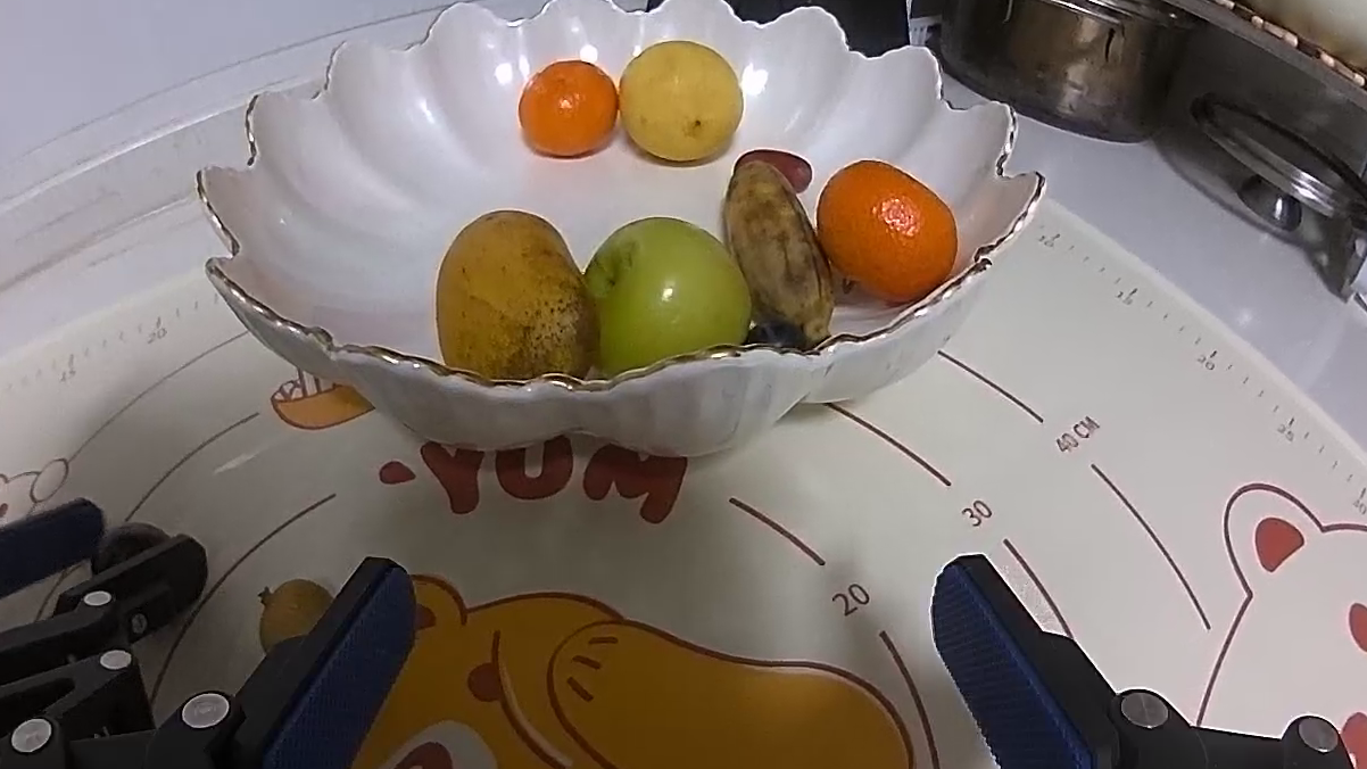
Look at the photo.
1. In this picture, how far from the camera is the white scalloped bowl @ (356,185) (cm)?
about 26.4 centimetres
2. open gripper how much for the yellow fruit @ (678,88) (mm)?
about 53 millimetres
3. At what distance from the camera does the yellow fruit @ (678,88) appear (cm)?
about 27.9 centimetres
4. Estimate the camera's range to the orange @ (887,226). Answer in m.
about 0.201 metres
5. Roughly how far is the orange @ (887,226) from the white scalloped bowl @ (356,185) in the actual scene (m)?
about 0.208 metres
